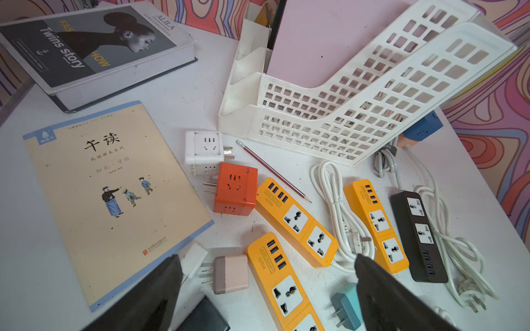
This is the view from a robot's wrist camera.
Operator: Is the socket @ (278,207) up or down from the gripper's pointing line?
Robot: down
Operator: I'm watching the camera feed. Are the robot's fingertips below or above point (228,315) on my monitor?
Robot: above
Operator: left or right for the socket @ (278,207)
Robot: right
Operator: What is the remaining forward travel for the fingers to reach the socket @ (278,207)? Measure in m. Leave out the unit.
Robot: 0.178
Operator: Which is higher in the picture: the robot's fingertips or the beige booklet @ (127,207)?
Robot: the beige booklet @ (127,207)
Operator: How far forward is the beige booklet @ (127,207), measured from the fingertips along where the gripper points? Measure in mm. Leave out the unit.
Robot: 150
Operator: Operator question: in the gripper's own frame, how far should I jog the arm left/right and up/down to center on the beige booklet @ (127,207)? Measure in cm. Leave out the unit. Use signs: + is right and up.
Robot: (-20.1, -8.7)
